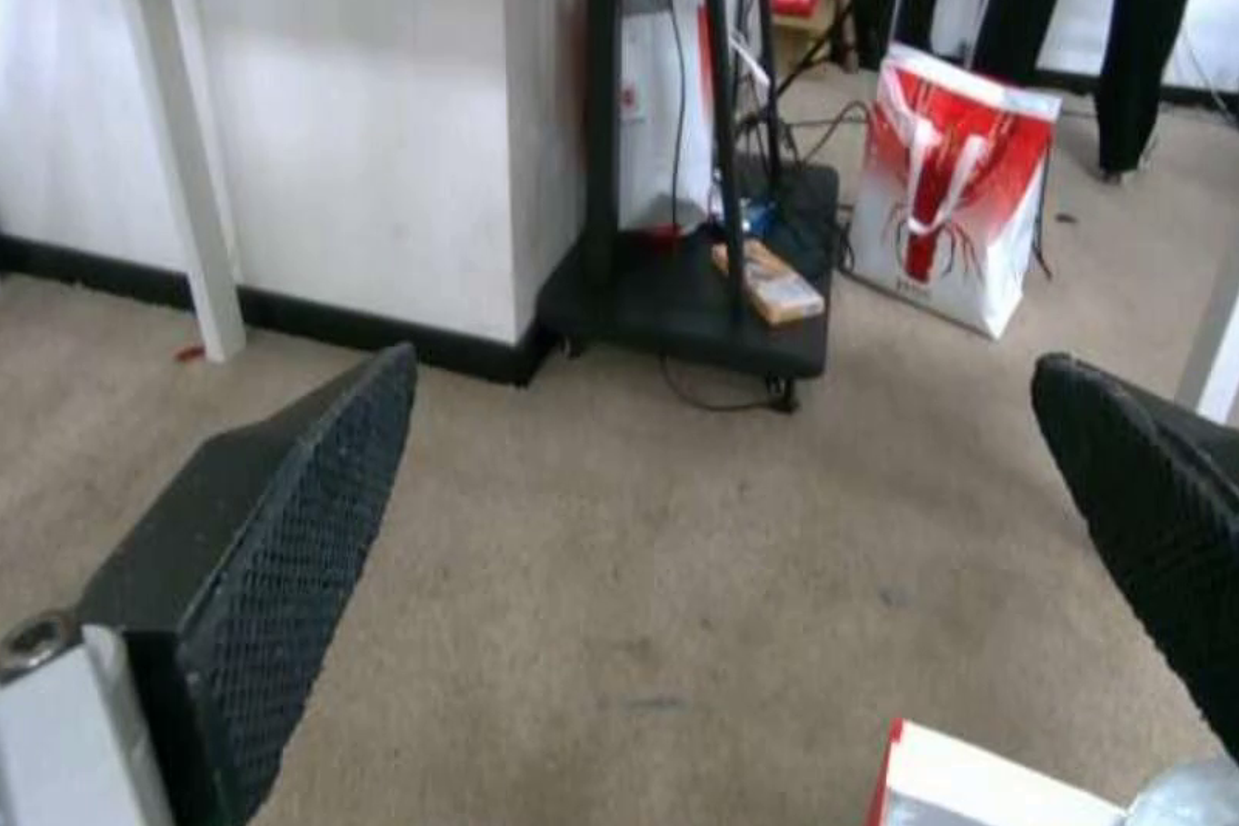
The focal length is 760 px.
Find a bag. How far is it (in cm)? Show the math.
Pixel: (956, 146)
Edges: (862, 174), (1038, 209)
Size in pixels = √((1038 - 862)² + (209 - 174)²) = 179 px
True size ≈ 28.5 cm
Distance from the camera = focal length × true size / size in pixels = 760 × 28.5 / 179 = 121.0 cm
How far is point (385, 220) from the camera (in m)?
1.03
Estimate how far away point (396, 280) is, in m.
1.06
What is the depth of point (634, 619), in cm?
77.4
